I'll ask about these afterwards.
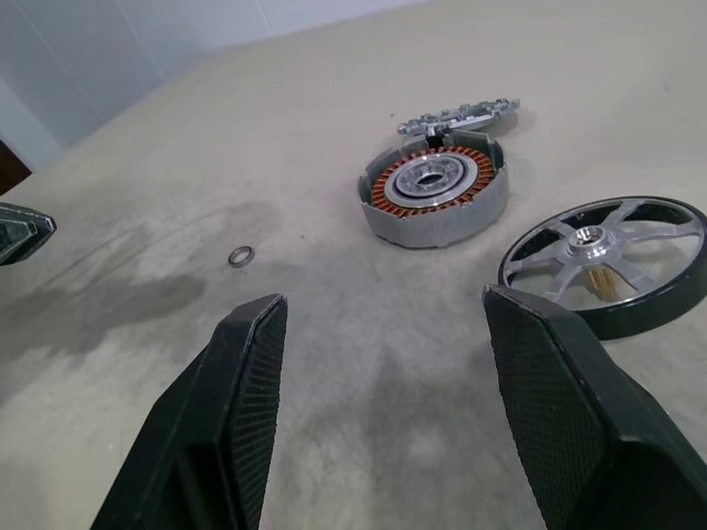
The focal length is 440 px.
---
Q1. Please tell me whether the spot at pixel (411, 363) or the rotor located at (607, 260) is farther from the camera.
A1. The spot at pixel (411, 363).

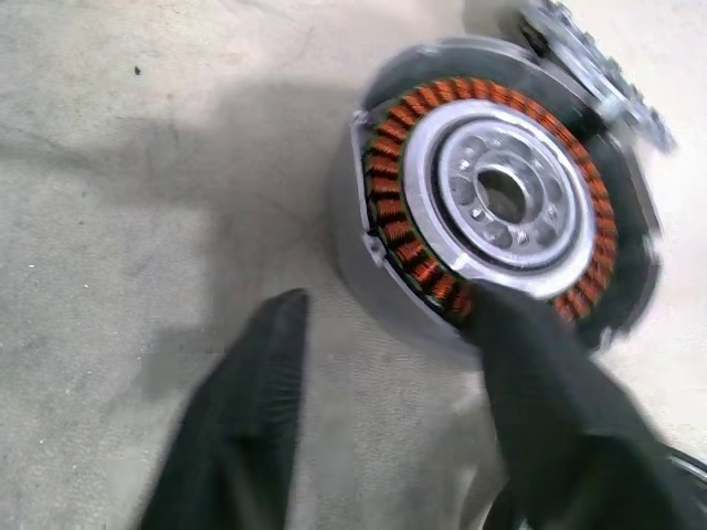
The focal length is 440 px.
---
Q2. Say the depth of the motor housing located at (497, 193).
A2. Around 4.8 inches.

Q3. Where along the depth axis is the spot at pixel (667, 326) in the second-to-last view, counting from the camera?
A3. Around 6.1 inches.

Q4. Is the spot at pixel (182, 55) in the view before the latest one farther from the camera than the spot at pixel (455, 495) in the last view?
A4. Yes.

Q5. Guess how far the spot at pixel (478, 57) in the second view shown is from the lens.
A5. Around 5.1 inches.

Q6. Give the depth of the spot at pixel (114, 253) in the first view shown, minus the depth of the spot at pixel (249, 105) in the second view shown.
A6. 9.1 inches.

